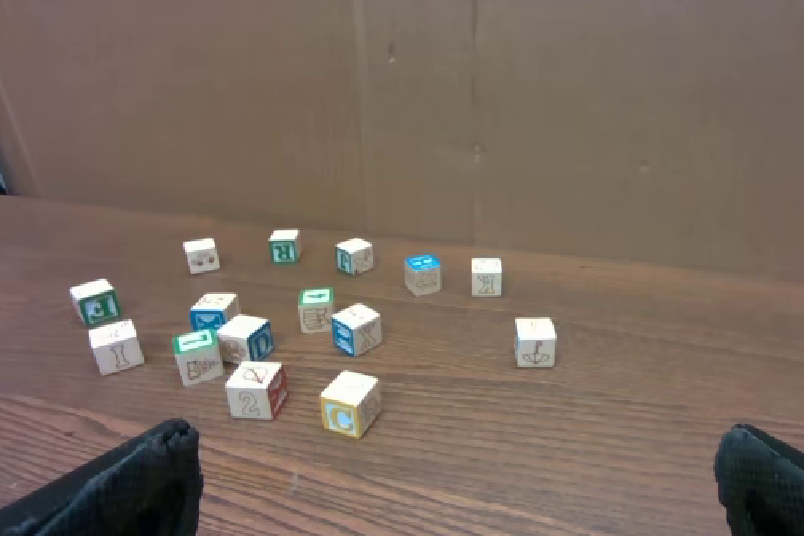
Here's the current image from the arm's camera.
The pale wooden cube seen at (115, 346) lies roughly forty-two centimetres from the fingertips.
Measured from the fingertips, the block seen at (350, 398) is twenty-six centimetres away.
